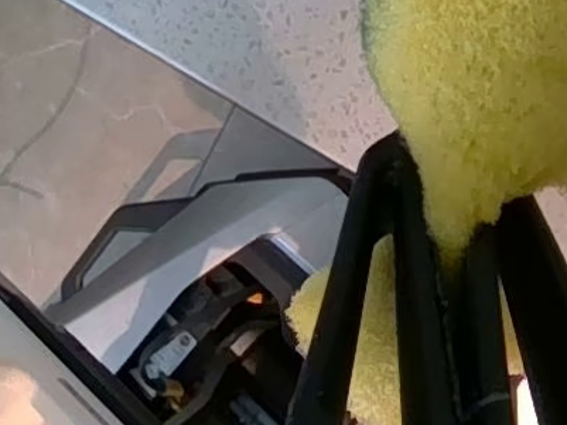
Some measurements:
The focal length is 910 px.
<question>Less than 1.9 meters between the lens and pixel [44, 140]? Write 1 for yes and 0 for no.</question>
<answer>1</answer>
<question>Depth check: which is nearer the camera, pixel [6, 108] or pixel [16, 332]?</question>
<answer>Pixel [16, 332]</answer>
<question>How far away from the viewer does pixel [55, 115] sit? Report lengths in metres.</question>
<answer>1.36 meters</answer>
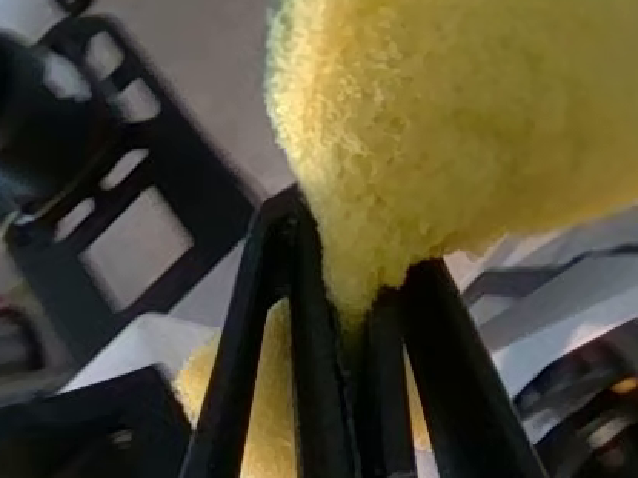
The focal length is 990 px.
<question>Less than 0.31 meters between the lens and pixel [60, 182]? Write 1 for yes and 0 for no.</question>
<answer>0</answer>
<question>Depth check: which is nearer the camera, pixel [22, 249] or pixel [6, 338]?</question>
<answer>Pixel [22, 249]</answer>
<question>How far away from the viewer does pixel [157, 211] sit? Report lengths in metres.</question>
<answer>0.59 meters</answer>
